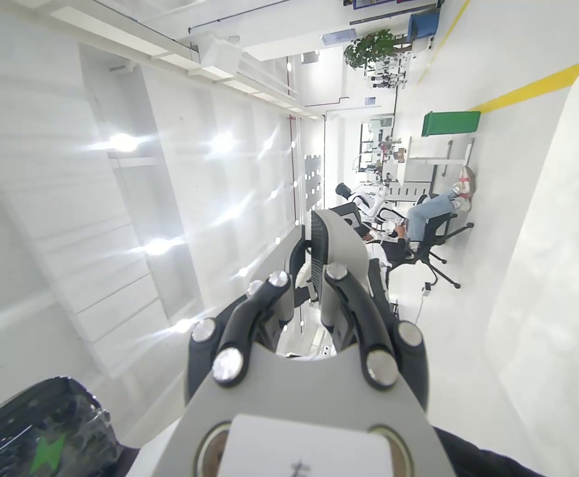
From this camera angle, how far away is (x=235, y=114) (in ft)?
17.787

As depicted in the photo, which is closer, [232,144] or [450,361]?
[450,361]

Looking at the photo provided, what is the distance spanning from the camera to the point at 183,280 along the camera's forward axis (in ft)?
14.771

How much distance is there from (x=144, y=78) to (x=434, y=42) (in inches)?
221.61

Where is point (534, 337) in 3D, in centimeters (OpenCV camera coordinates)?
(39.1, 19.7, 34.4)

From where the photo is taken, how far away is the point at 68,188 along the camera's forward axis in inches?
119.61

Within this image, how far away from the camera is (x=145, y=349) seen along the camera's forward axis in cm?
392.2

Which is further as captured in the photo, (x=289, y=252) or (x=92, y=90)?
(x=92, y=90)

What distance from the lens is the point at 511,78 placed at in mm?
1583

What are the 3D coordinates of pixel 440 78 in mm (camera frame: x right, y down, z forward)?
(2242, -2426, 3377)

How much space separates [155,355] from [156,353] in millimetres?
37

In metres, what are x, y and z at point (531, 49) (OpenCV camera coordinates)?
(1.556, -1.200, 1.378)

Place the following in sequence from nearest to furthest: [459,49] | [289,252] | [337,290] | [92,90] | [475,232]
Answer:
[337,290] < [289,252] < [475,232] < [459,49] < [92,90]

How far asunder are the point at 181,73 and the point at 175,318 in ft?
17.346

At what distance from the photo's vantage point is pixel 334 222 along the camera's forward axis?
10.9 cm

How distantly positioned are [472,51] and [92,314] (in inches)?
255.67

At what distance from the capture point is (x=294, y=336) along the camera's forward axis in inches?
233.00

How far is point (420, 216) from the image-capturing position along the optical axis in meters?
2.210

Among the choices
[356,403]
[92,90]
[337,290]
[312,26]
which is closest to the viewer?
[356,403]

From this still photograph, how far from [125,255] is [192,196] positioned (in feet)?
5.287

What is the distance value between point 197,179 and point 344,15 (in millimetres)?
4651

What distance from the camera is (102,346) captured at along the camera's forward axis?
133.44 inches

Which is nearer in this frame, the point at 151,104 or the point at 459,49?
the point at 459,49
